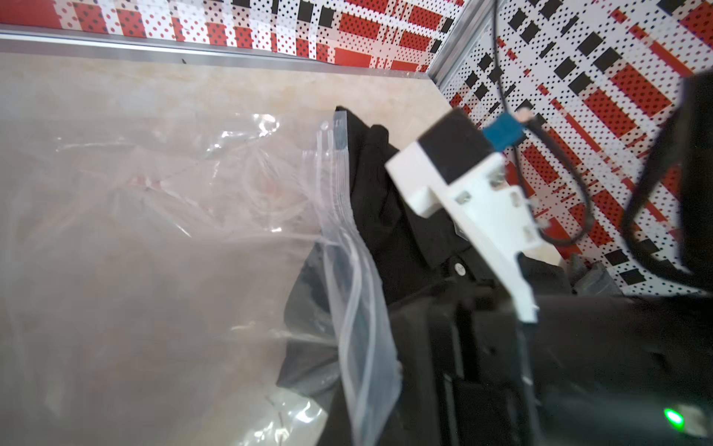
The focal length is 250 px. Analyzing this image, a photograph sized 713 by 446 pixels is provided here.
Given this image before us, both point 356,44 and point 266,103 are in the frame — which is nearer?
point 266,103

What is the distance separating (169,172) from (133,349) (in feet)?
0.386

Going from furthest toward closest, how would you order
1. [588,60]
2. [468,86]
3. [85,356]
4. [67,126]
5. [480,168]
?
[468,86]
[588,60]
[67,126]
[85,356]
[480,168]

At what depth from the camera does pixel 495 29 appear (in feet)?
1.407

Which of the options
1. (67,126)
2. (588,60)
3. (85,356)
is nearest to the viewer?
(85,356)

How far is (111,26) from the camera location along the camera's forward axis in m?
0.251

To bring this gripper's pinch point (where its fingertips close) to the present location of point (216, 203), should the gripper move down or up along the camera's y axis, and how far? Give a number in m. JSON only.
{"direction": "up", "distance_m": 0.063}

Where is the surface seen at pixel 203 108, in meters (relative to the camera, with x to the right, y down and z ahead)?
(-0.146, -0.098, 0.233)

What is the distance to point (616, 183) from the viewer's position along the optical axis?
0.357 meters

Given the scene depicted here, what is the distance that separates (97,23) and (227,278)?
0.284m

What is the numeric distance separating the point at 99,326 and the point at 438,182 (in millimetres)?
194

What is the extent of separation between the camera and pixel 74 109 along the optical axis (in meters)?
0.188

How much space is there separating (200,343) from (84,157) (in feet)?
0.490

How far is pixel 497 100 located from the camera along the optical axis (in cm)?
45.4

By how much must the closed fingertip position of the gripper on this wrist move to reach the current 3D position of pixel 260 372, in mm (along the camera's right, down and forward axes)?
(-63, 40, 63)

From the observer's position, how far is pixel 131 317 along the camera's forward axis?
0.145m

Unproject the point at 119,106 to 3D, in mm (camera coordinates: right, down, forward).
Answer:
(-195, -86, 202)

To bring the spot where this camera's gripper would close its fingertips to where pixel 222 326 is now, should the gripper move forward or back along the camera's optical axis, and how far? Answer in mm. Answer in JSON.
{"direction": "forward", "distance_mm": 65}

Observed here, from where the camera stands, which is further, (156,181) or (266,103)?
(266,103)

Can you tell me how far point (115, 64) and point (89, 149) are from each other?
0.092 metres

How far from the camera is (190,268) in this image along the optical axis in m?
0.169

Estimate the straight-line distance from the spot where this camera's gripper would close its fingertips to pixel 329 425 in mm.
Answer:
35

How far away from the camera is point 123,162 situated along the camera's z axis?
0.184m

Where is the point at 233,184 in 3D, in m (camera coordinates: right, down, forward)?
(-0.106, -0.029, 0.210)

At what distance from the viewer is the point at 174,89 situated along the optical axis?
0.230 meters

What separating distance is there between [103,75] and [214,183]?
12.9 centimetres

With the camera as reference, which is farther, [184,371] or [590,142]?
[590,142]
